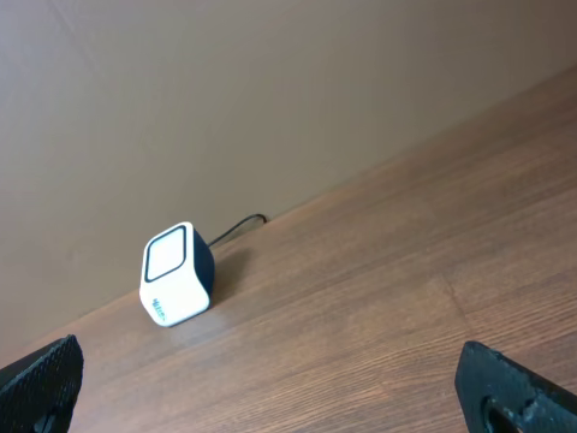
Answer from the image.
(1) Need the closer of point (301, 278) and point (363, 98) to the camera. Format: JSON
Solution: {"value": "point (301, 278)"}
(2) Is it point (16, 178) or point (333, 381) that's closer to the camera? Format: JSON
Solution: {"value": "point (333, 381)"}
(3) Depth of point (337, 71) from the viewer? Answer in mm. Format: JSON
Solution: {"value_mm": 545}
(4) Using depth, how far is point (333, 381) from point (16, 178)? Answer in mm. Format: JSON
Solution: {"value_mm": 581}
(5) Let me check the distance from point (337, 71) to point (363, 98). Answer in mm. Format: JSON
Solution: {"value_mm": 54}
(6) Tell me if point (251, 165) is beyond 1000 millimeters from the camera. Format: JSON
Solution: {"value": false}
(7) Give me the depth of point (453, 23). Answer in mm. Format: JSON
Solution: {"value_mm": 522}
